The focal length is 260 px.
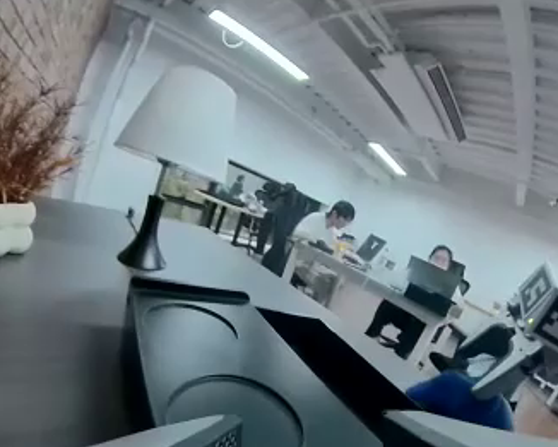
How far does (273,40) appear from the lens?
2.754 metres

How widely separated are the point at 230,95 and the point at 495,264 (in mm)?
4566

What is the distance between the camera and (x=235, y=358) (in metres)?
0.181

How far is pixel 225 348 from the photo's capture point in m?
0.191

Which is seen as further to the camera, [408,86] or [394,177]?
[394,177]

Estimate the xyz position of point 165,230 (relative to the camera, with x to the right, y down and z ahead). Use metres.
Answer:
(-0.364, 0.013, 0.813)

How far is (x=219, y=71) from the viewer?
3.358 m

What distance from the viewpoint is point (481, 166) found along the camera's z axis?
3579 millimetres

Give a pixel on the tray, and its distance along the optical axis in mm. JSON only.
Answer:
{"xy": [247, 413], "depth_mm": 129}

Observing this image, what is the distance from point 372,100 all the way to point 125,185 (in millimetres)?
3246

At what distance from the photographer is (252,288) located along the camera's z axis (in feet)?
1.891

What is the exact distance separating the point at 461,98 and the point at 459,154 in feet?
4.733

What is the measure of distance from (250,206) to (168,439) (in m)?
3.368

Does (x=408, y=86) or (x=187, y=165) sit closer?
(x=187, y=165)

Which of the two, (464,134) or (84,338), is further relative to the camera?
(464,134)

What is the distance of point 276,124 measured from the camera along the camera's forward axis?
407.3 cm

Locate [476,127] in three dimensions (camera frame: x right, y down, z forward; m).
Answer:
(2.476, -1.358, 2.821)

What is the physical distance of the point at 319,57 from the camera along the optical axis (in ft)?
9.234
